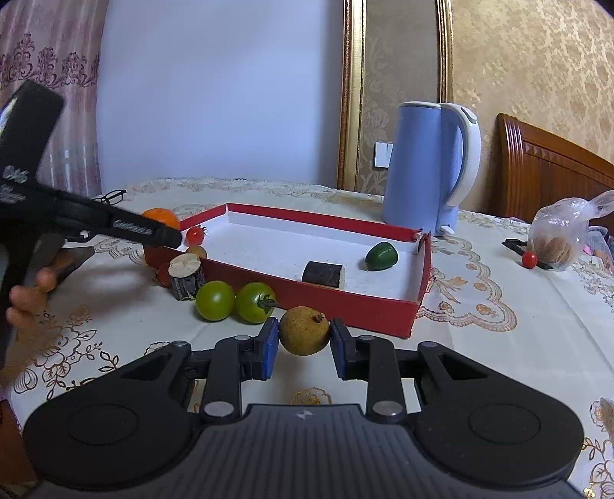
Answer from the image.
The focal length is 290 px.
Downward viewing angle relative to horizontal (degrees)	23
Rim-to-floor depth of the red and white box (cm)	3
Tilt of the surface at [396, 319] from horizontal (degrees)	89
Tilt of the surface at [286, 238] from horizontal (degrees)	2
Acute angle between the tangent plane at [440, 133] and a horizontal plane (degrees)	85
